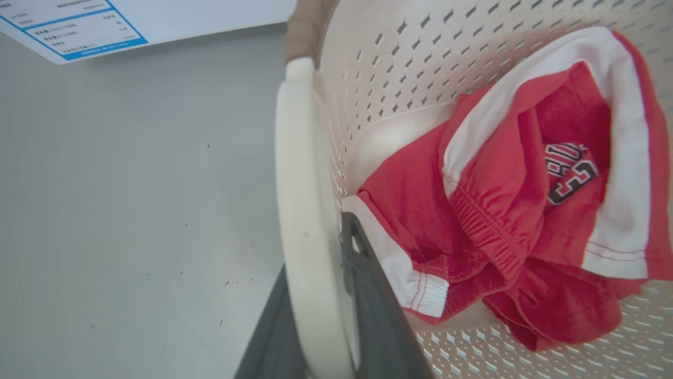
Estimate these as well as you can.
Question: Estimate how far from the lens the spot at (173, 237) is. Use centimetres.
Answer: Maybe 21.5cm.

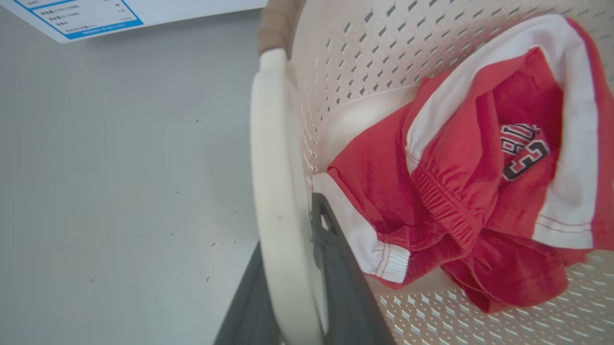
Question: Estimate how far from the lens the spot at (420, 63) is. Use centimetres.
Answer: Maybe 17.5cm.

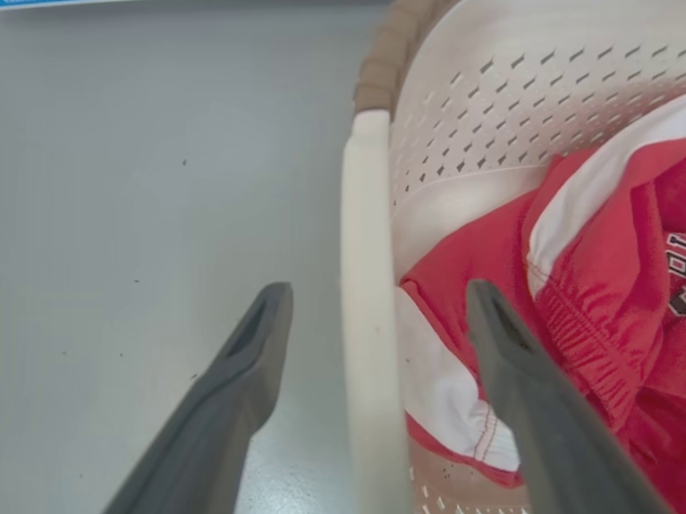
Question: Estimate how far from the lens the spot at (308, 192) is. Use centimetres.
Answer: Maybe 24.7cm.

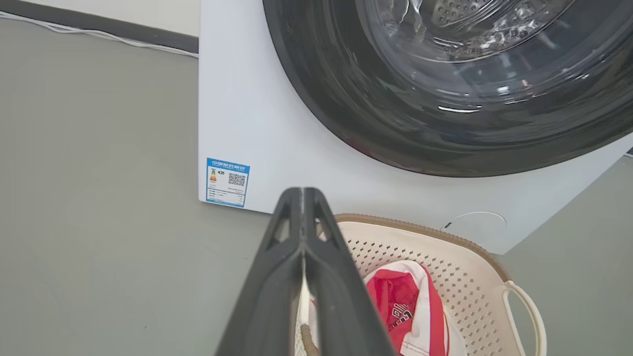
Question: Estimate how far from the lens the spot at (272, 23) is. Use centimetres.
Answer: Maybe 34.5cm.

